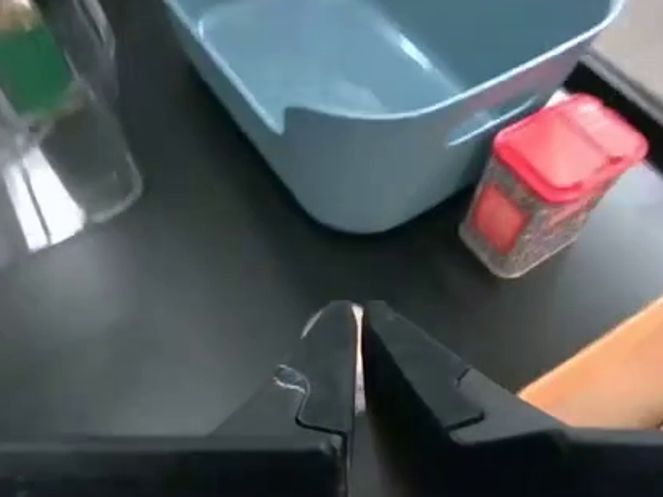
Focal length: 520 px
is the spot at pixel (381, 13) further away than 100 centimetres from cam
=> No
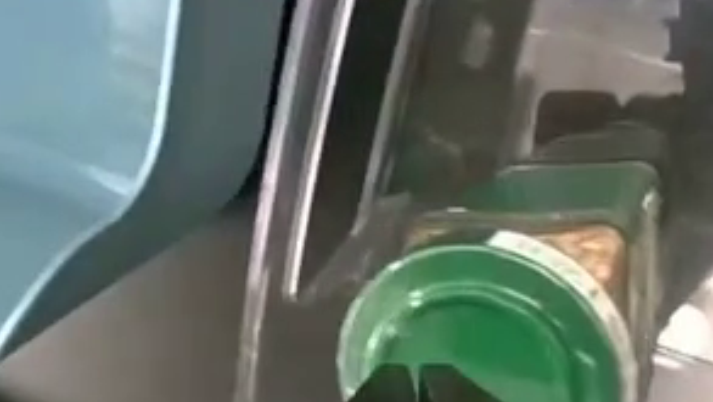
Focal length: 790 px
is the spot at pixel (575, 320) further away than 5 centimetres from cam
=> Yes
